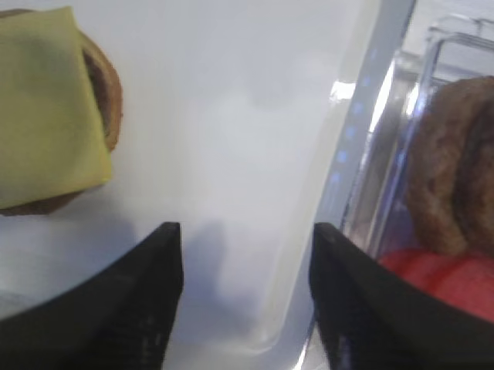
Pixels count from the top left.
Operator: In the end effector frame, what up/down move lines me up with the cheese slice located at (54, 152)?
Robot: 0.6in up
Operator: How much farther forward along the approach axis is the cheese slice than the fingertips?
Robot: Approx. 2.3in
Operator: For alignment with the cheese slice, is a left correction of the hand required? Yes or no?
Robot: Yes
